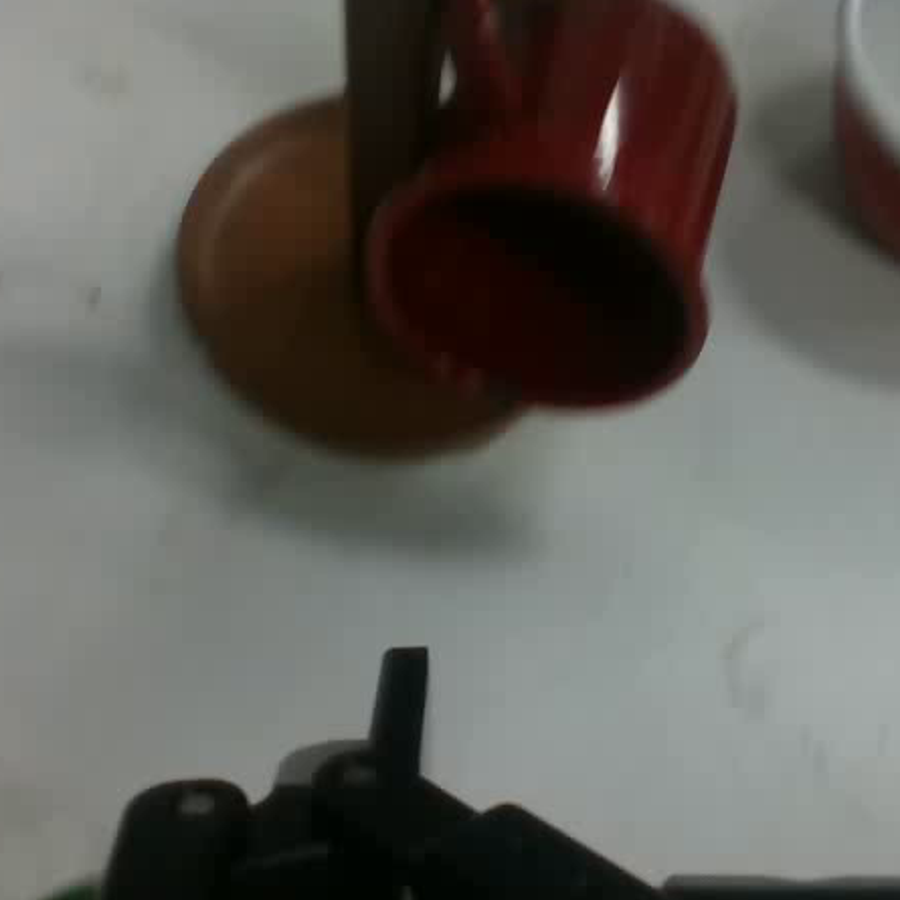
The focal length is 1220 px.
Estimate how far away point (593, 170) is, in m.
0.317
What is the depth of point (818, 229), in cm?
48.7
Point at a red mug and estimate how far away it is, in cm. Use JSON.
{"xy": [536, 263], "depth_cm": 40.0}
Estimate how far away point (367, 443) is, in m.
0.417
